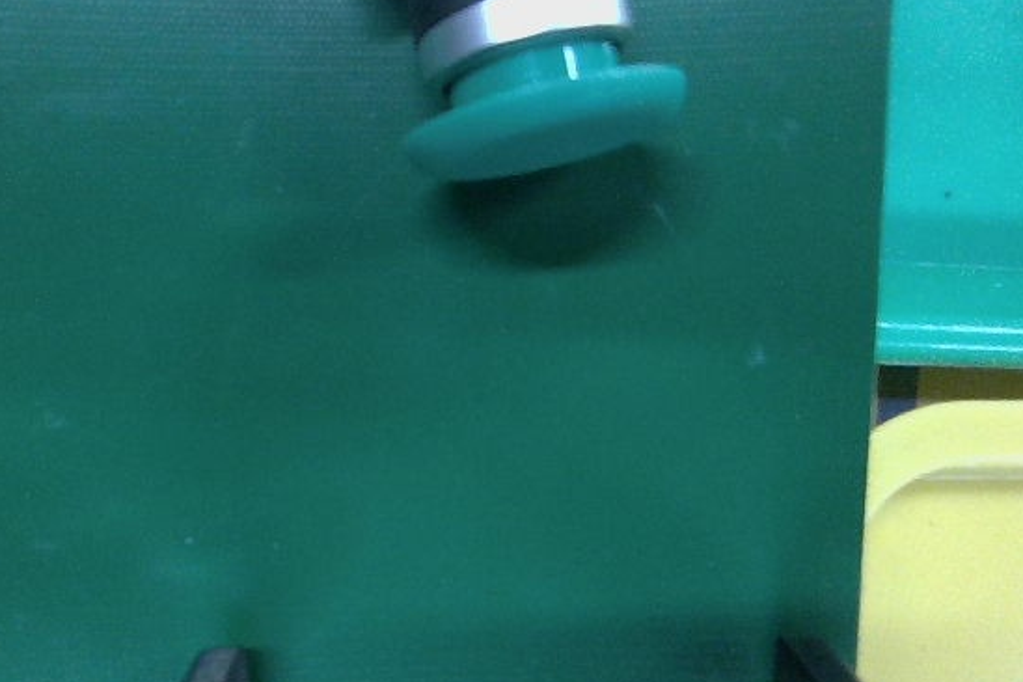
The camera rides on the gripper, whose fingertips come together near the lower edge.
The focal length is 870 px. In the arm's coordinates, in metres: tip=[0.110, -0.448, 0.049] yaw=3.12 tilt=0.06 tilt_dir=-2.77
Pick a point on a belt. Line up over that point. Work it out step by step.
Belt: at (310, 464)
Spot straight below the gripper: (505, 662)
Offset right in the image ≈ -0.032 m
Offset up in the image ≈ 0.042 m
Image right, in the arm's axes = (cos(yaw), sin(yaw)) = (cos(3.12), sin(3.12)) = (-1.000, 0.022)
Image up, in the arm's axes = (-sin(yaw), cos(yaw)) = (-0.022, -1.000)
Move = offset right × image right + offset up × image up = -0.032 × (-1.000, 0.022) + 0.042 × (-0.022, -1.000) = (0.031, -0.043) m
Target = tip + move = (0.110, -0.448) + (0.031, -0.043) = (0.141, -0.491) m
Distance to move = √(0.031² + (-0.043)²) = 0.053 m
Already lined up (within 0.02 m)? 0.053 ≥ 0.02, so no
